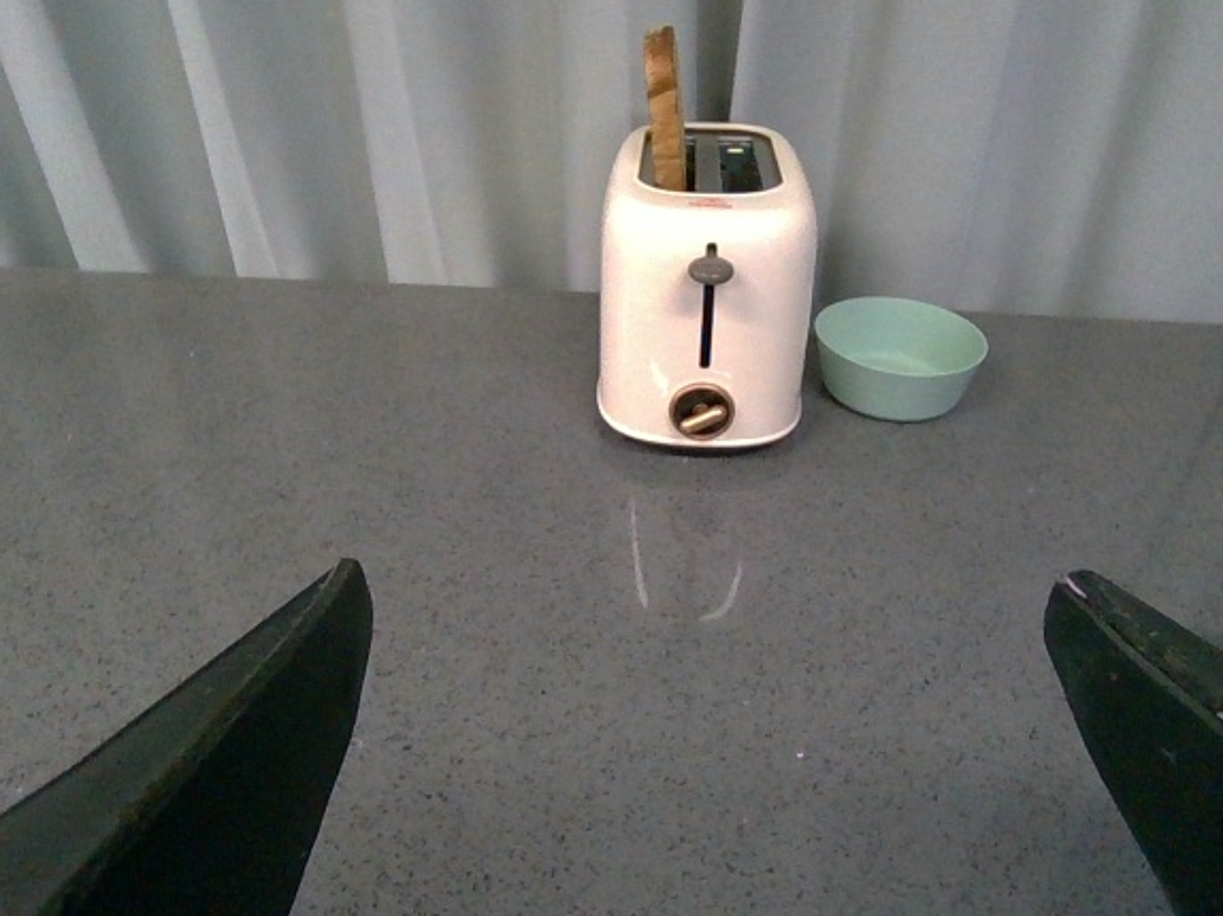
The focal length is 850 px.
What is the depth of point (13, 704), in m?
0.38
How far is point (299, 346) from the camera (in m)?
0.69
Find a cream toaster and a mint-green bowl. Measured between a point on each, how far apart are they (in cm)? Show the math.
Cream toaster: at (708, 267), depth ≈ 45.3 cm
Mint-green bowl: at (927, 352), depth ≈ 65.2 cm
Difference in the image plane ≈ 19.0 cm
Depth difference = 65.2 − 45.3 = 19.9 cm
Total distance = √(difference in the image plane² + depth difference²) = √(19.0² + 19.9²) = 27.5 cm
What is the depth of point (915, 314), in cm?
66.1
